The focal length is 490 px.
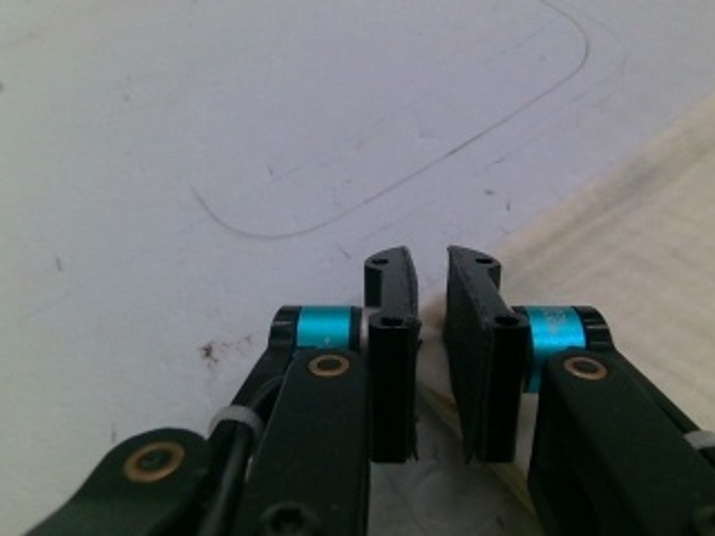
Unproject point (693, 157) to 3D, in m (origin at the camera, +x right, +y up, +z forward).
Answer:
(0.096, 0.032, 0.133)

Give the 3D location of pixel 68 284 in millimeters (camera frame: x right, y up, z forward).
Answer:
(-81, -5, 139)

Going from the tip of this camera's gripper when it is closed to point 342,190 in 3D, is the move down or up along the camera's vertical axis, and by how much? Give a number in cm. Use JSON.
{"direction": "up", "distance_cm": 3.0}

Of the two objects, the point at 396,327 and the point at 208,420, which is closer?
the point at 396,327

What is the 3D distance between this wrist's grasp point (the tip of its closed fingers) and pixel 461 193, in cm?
4.1

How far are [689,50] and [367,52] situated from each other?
11.0cm

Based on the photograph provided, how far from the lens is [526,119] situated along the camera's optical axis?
14.9 cm

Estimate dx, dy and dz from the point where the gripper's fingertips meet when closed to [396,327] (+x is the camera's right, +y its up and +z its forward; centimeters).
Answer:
(-0.9, -0.2, -3.8)

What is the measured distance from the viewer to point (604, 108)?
147 mm

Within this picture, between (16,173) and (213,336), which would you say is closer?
(213,336)

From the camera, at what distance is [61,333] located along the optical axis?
0.130 meters

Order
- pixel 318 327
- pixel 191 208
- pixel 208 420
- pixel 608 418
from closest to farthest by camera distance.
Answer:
pixel 608 418
pixel 318 327
pixel 208 420
pixel 191 208

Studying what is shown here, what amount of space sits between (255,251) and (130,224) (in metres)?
0.042

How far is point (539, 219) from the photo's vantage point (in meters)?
0.129

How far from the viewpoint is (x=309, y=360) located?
73 millimetres

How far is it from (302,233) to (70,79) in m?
0.127

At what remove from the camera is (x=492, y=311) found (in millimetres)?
77

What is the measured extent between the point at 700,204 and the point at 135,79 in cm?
19.3

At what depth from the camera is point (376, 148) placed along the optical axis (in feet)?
0.494

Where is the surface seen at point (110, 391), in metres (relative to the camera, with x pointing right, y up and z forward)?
(-0.060, -0.030, 0.120)

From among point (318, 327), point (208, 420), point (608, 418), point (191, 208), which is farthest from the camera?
point (191, 208)

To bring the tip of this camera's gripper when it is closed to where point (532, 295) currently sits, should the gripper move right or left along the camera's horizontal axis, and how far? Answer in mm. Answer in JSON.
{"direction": "right", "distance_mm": 27}

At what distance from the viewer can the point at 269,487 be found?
0.167 feet

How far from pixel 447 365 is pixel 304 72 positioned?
12.6cm

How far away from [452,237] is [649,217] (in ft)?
0.172

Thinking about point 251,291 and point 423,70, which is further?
point 423,70

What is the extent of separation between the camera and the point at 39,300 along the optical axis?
0.450 ft
